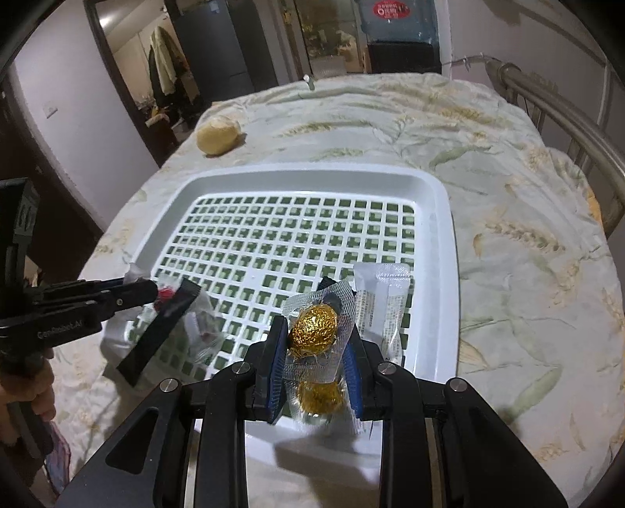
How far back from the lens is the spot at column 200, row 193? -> 291 mm
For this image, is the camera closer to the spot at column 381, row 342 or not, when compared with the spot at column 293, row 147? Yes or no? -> yes
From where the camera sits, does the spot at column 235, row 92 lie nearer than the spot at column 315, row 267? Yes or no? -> no
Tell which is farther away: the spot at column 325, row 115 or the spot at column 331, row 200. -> the spot at column 325, row 115
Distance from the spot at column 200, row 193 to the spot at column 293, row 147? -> 152 mm
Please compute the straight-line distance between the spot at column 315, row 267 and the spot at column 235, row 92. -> 2031 mm
